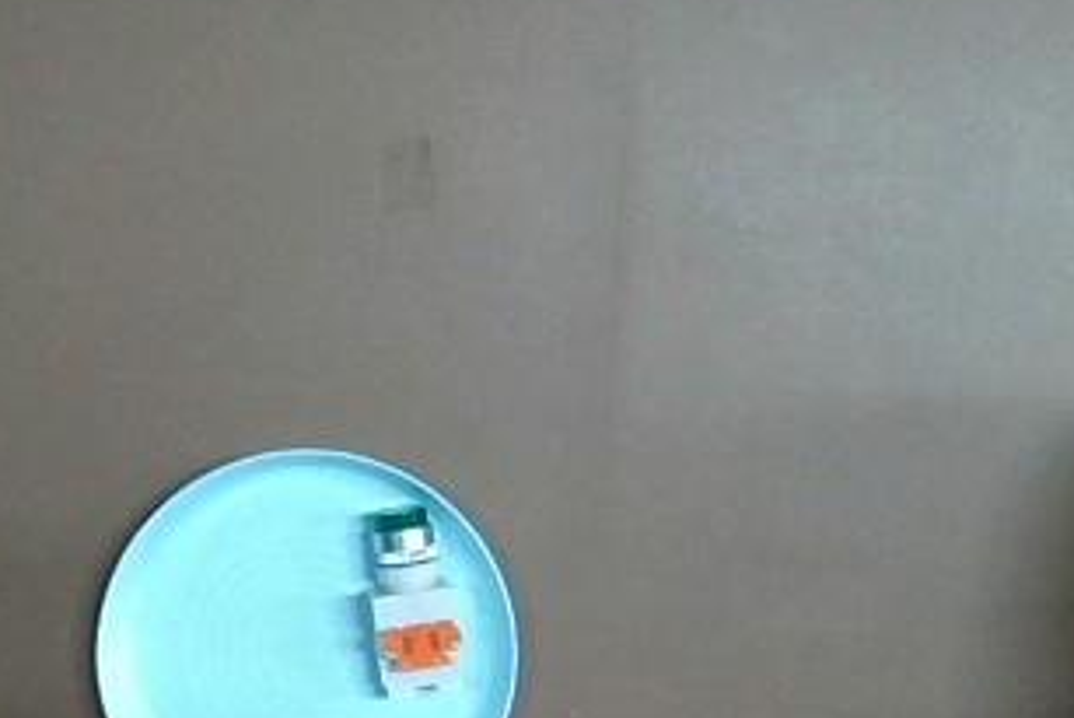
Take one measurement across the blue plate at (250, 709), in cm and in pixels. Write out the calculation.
True size ≈ 18.5 cm
Edge pixels: (96, 654), (516, 654)
Apparent size = 516 − 96 = 420 px
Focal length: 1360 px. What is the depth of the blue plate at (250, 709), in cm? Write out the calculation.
Depth = focal length × true size ÷ apparent size = 1360 × 18.5 ÷ 420 = 59.9 cm
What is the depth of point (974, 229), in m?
0.59
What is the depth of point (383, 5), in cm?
57.3
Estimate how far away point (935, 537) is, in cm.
60.9
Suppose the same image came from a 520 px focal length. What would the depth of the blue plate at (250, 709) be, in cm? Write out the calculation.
Depth = focal length × true size ÷ apparent size = 520 × 18.5 ÷ 420 = 22.9 cm
